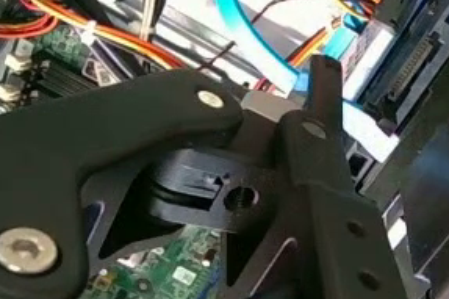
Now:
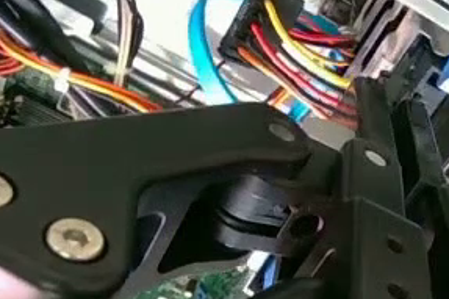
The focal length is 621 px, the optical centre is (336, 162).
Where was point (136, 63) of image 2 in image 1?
[160, 27]
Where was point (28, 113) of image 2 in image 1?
[55, 78]
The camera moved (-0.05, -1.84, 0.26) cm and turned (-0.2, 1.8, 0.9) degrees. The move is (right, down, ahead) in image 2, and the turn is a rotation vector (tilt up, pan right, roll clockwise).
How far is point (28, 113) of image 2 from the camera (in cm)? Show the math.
In image 1: (55, 78)
Lens distortion: small
With the camera's turn undone = (55, 78) rotated by (0.2, -1.8, -0.9) degrees = (30, 79)
Shift in y = 79 - 113 = -34 px
Pixels from centre = 79 - 162 = -83 px
Depth = (focal length * move down - pixels from centre * move ahead) / shift = (621 * (-1.84) - (-83) * 0.26) / (-34) = (-1142.64 - (-21.58)) / (-34) = -1121.06 / (-34) = 33.0 cm
